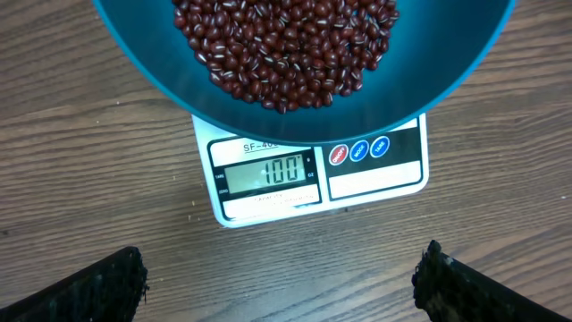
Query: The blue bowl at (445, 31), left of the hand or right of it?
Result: Right.
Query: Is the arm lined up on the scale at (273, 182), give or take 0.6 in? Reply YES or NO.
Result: NO.
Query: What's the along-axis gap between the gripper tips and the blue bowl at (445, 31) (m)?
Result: 0.077 m.
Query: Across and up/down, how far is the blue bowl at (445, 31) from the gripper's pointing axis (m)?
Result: Right: 0.075 m and up: 0.067 m.
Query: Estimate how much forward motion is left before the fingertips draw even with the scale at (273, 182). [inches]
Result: 3.9 in.
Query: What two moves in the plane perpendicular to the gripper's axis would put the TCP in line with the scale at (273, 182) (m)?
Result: Left: 0.009 m and down: 0.027 m.
